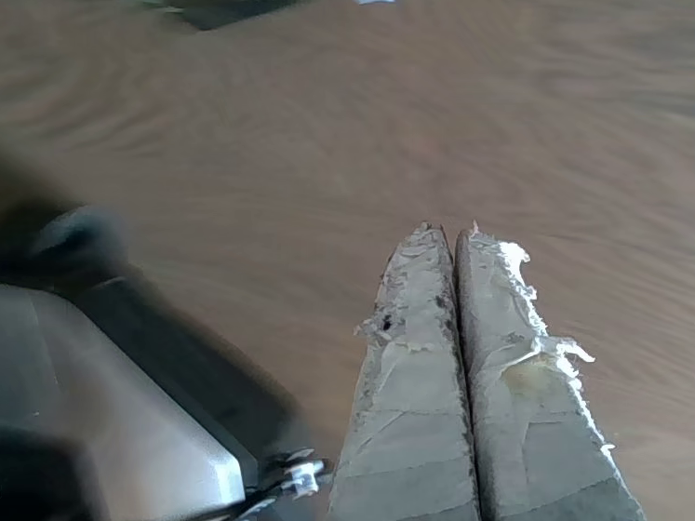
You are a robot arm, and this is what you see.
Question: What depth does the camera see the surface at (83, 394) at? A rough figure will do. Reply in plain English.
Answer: It's roughly 15 inches from the lens.

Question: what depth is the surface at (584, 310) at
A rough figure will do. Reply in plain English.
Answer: 22 inches or so.

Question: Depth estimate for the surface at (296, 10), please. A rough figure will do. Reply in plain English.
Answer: Somewhere near 22 inches.

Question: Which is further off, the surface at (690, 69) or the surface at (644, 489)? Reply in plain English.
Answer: The surface at (644, 489) is farther.

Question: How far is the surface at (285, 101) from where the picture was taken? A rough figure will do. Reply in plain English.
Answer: That's 22 inches.

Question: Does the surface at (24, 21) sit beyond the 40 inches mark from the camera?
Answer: Nope.

